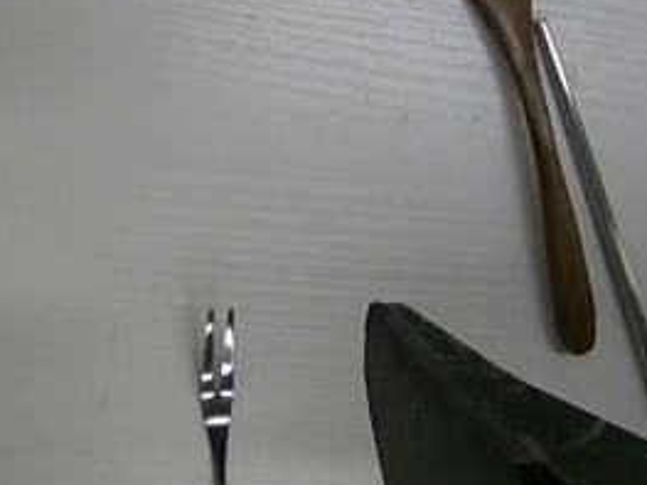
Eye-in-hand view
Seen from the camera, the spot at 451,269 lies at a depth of 30.6 cm.
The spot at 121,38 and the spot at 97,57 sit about 0.9 cm from each other.
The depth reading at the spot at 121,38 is 26.8 cm.
